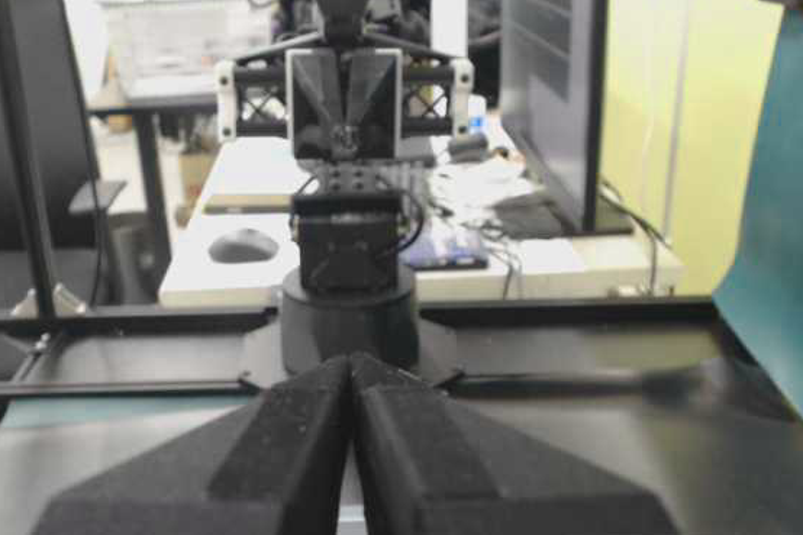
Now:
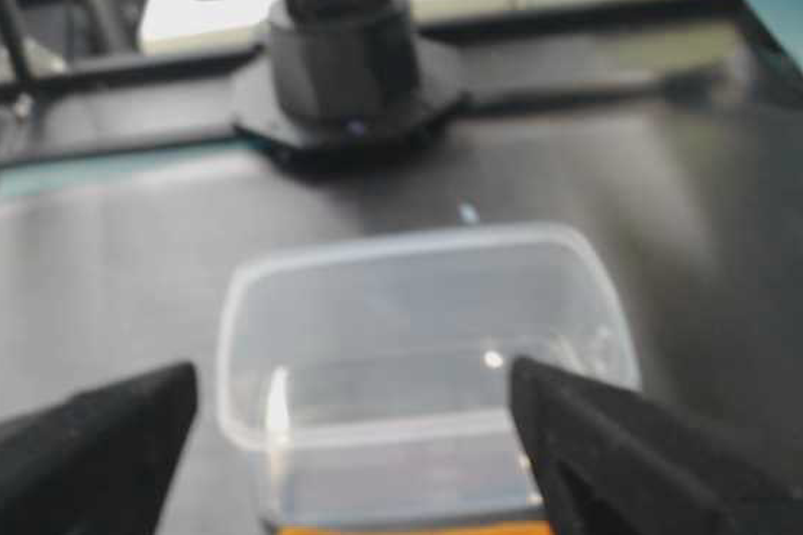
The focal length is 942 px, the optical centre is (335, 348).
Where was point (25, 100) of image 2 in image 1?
[45, 338]
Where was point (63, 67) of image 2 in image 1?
[85, 310]
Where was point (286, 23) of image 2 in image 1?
[298, 294]
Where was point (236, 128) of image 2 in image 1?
[242, 383]
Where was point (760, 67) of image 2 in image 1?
[734, 375]
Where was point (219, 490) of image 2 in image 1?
out of view
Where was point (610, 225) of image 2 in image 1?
hidden
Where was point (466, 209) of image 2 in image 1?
hidden
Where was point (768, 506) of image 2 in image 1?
on the gripper
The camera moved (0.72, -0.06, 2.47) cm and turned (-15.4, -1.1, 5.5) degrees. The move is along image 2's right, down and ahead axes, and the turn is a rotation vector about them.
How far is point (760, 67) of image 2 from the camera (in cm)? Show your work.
In image 1: (734, 375)
Lens distortion: small
With the camera's turn undone = (734, 375) rotated by (15.4, 1.1, -5.5) degrees = (758, 75)
Shift in y = 75 - 67 = 8 px, too small to triangulate
Estimated depth: about 71.2 cm
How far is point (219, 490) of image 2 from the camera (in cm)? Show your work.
In image 1: out of view, so can't triangulate
Estimated depth: about 47.2 cm
